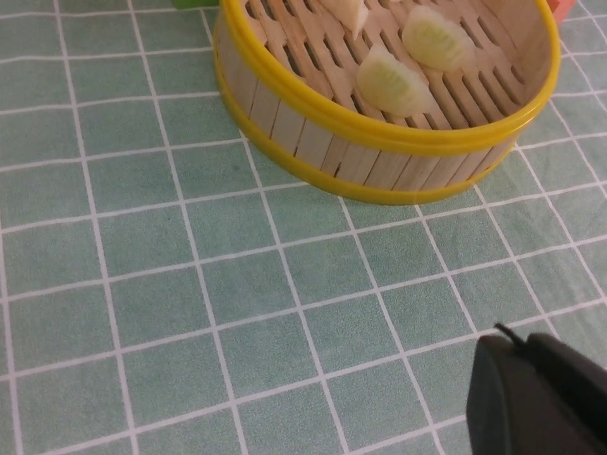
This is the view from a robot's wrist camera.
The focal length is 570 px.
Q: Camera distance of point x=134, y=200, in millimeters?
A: 325 mm
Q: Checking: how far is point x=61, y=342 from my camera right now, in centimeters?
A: 28 cm
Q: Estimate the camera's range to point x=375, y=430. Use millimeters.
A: 297 mm
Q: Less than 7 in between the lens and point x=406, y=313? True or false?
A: false
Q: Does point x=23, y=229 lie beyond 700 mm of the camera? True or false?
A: false
